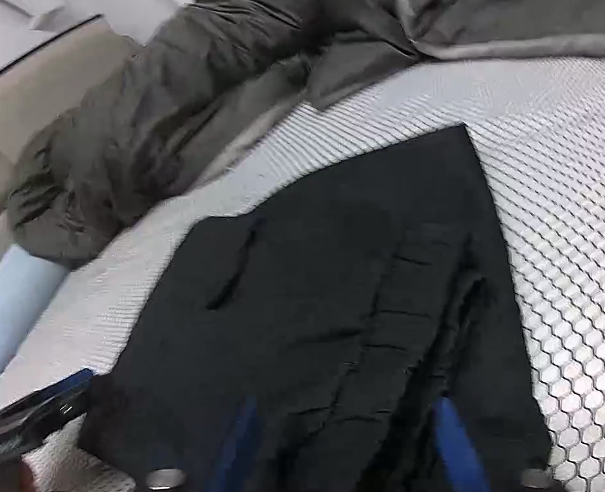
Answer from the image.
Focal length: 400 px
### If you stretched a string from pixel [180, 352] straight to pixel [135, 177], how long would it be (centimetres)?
54.6 cm

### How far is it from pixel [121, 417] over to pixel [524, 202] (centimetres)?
32.5 cm

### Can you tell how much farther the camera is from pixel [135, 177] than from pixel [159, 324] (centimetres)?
40.2 cm

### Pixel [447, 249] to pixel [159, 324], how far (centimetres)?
23.2 cm

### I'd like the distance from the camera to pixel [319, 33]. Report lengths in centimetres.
69.7 cm

